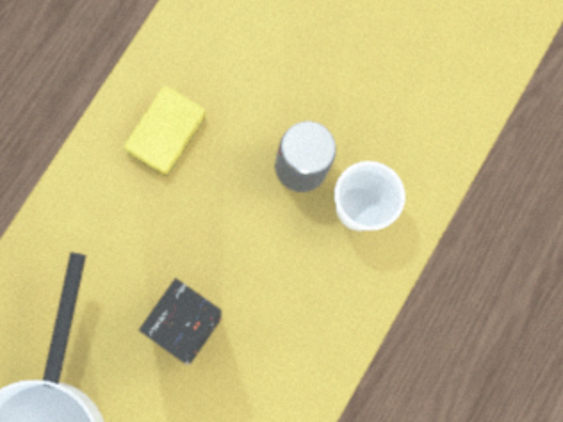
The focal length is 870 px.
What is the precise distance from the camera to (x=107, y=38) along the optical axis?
2209mm

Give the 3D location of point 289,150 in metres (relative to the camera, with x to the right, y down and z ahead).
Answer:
(0.010, -0.079, 1.144)

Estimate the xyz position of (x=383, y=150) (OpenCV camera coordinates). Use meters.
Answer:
(0.147, -0.088, 1.277)

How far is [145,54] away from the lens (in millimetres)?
1281

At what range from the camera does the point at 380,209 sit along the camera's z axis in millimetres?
1253

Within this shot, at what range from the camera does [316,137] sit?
1.15 metres

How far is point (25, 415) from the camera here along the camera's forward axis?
1175 mm

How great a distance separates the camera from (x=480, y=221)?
2.19 metres

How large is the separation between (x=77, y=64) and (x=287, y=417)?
1.30 meters

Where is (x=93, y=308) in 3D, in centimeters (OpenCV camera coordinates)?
(-26.3, 13.7, 121.0)

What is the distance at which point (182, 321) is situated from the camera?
1.02 metres

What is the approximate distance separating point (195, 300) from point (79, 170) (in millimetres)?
335

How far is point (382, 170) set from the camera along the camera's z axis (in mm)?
1181

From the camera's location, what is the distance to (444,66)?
1.31 meters
